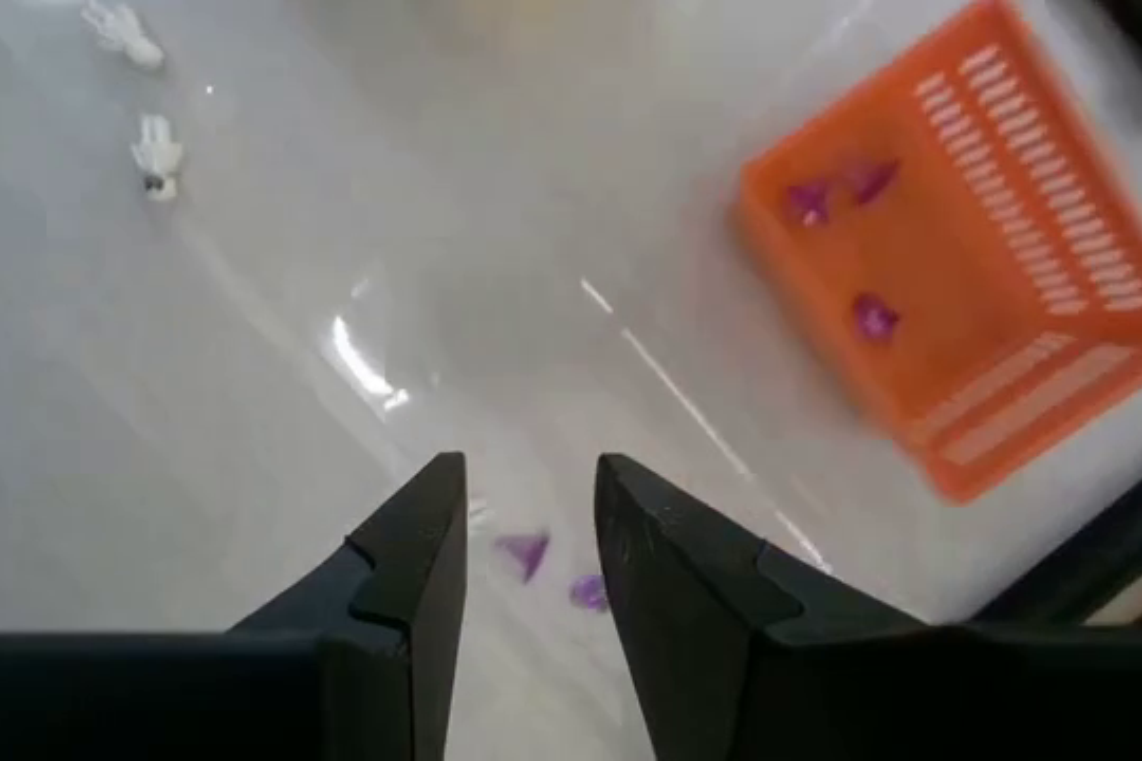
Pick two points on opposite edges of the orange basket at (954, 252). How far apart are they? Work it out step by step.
Real span ~ 15.1 cm
Opposite edges: (853, 89), (1079, 424)
Span in pixels = sqrt((1079 - 853)**2 + (424 - 89)**2) = 404 px
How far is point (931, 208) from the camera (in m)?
0.298
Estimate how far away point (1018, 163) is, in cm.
26.8
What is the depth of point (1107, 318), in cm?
27.4
